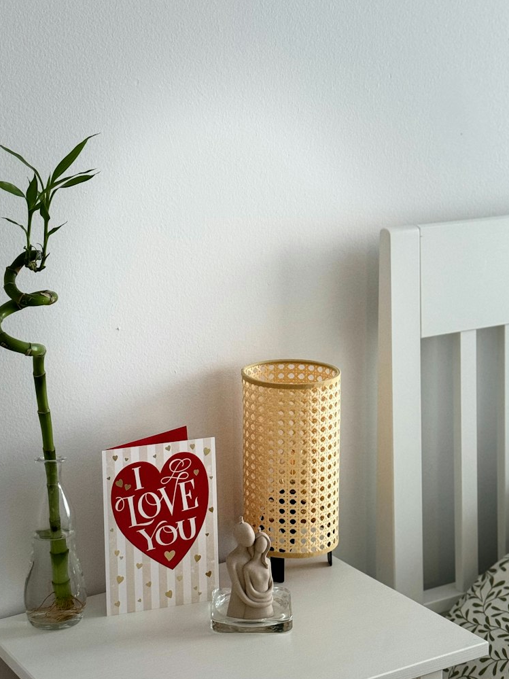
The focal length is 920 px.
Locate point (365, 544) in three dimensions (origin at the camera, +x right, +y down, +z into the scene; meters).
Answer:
(0.18, 0.33, 1.50)

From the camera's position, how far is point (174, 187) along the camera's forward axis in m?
1.23

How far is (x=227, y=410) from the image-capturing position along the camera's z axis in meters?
1.34

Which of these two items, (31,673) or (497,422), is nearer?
(31,673)

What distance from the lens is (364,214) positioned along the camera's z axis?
1411mm

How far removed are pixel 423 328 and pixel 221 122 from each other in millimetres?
439

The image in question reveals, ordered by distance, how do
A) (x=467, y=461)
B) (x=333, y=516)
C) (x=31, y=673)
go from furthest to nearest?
1. (x=467, y=461)
2. (x=333, y=516)
3. (x=31, y=673)

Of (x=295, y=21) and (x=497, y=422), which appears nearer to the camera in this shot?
(x=295, y=21)

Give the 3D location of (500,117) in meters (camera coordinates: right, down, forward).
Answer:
(0.41, -0.37, 1.53)

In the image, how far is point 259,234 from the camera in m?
1.32

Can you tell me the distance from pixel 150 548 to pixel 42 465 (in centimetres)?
17

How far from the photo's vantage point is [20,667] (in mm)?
1048

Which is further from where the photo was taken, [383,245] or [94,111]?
[383,245]

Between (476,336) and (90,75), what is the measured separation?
758 mm

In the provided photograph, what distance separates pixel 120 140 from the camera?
1.18 m

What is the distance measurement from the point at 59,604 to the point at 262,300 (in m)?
0.50

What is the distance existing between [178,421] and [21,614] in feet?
1.07

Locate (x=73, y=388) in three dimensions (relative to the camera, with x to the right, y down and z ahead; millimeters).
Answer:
(-237, 64, 1198)

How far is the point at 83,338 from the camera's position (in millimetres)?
1194

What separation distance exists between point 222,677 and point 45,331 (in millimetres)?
469

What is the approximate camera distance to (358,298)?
1429mm

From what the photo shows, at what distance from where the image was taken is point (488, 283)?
1468mm

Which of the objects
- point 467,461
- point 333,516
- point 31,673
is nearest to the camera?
point 31,673
